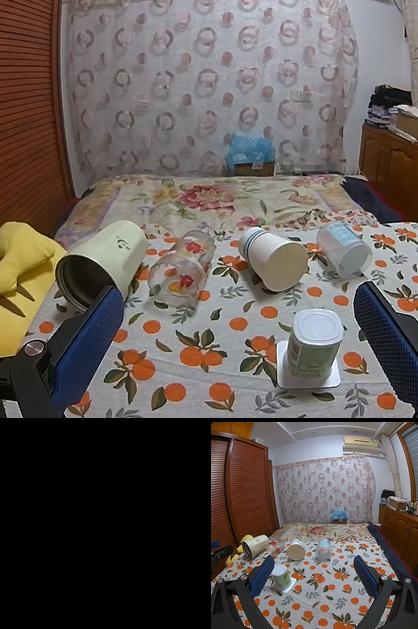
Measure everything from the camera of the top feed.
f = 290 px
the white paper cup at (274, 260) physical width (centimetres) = 7
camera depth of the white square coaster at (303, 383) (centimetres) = 24
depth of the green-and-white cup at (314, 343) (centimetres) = 22
